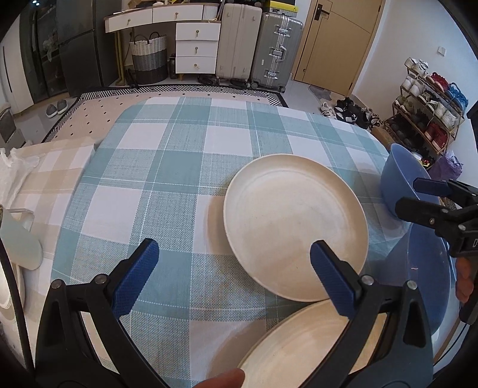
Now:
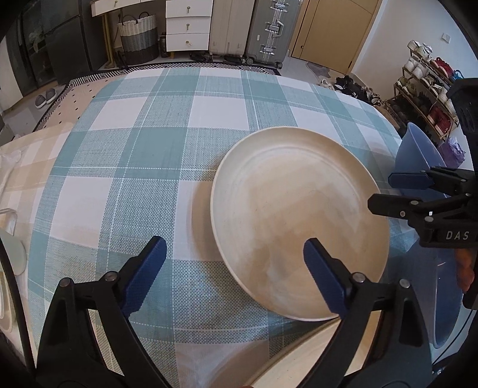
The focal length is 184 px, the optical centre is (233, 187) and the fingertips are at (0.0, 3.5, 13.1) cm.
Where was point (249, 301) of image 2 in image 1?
[252, 286]
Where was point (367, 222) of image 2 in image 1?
[350, 231]
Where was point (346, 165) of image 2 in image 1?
[333, 185]
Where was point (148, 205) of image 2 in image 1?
[173, 212]
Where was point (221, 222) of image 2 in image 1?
[232, 227]
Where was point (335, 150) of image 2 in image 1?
[324, 173]
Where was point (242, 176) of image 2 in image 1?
[248, 192]
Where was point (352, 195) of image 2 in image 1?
[338, 209]
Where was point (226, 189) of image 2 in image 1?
[235, 202]
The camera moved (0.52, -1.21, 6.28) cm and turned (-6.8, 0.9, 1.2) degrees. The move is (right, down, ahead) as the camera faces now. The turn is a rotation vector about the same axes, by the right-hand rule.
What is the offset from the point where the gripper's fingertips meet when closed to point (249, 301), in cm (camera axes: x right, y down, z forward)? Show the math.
Same point in image 1: (252, 286)
Lens distortion: too large to triangulate
Depth ≈ 15.2 cm
Right of the camera ≈ 1.5 cm
Down from the camera ≈ 11.0 cm
Offset = (right, down, depth) − fingertips = (1.5, 11.0, 15.2) − (0.0, 3.5, 13.1) = (1.5, 7.5, 2.1) cm
Between the fingers? no
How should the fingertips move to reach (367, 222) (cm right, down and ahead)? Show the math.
Same point in image 1: (350, 231)
Lens distortion: too large to triangulate
Depth ≈ 19.8 cm
Right of the camera ≈ 18.3 cm
Down from the camera ≈ 4.8 cm
Offset = (right, down, depth) − fingertips = (18.3, 4.8, 19.8) − (0.0, 3.5, 13.1) = (18.3, 1.3, 6.7) cm
Between the fingers? no
